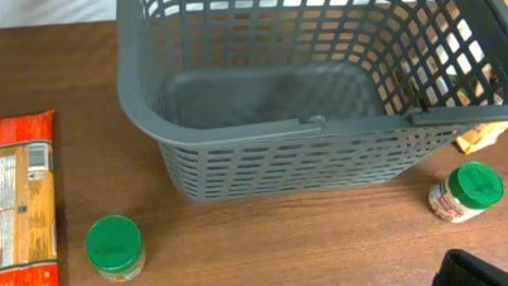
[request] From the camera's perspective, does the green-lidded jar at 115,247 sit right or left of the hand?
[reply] Left
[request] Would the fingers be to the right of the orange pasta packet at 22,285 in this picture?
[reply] Yes
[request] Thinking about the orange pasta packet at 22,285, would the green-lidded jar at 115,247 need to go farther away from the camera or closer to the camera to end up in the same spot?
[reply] Closer
